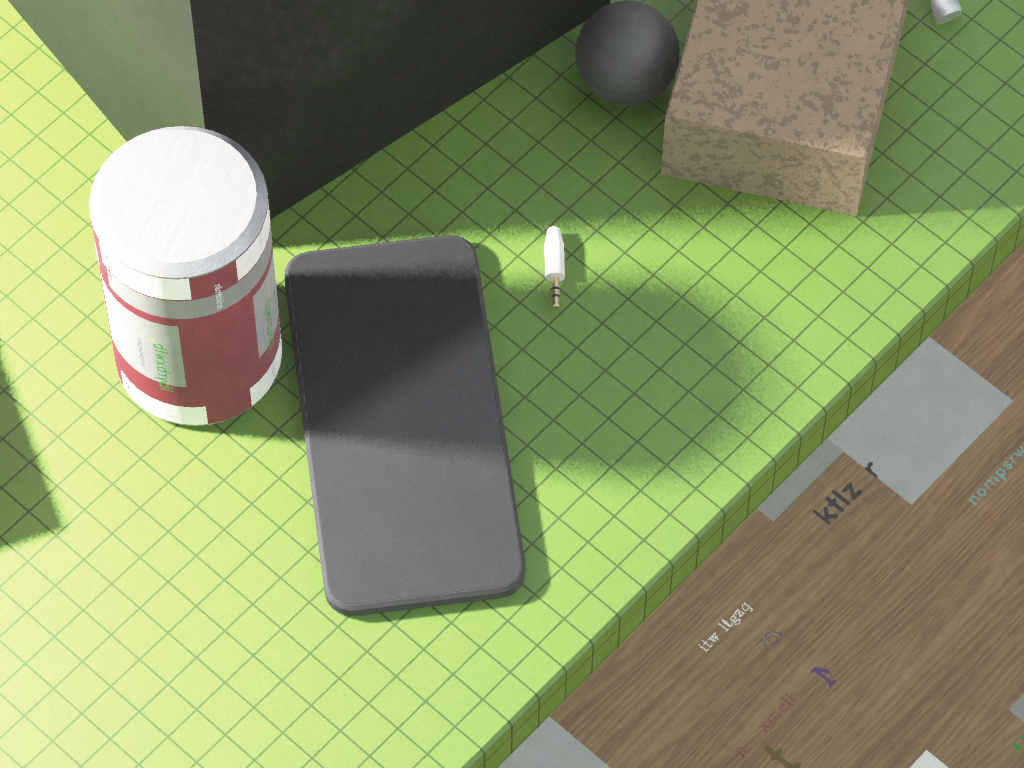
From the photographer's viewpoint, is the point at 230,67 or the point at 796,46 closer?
the point at 230,67

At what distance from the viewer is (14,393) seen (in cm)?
151.0

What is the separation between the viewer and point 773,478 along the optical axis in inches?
59.45

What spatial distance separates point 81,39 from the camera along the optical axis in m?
1.54

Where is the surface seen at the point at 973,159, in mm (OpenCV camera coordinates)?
(189, -92, 1566)

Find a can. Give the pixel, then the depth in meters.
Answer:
(188, 274), 1.399 meters

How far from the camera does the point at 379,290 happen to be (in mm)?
1524

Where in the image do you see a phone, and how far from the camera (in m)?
[403,426], 1.495 m

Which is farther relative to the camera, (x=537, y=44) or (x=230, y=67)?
(x=537, y=44)

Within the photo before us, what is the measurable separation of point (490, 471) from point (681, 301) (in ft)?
0.37

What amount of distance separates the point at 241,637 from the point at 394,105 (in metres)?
0.23

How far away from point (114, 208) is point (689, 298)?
9.94 inches

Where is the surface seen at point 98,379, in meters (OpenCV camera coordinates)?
(-0.164, -0.002, 1.513)

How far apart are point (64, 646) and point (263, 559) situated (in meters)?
0.08

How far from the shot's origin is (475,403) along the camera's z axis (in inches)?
59.05

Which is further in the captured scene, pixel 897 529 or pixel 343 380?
pixel 897 529

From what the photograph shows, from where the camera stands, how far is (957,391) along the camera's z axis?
2.32 metres

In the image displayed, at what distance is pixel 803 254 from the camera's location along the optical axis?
1.54 meters

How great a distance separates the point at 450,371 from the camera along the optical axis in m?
1.51
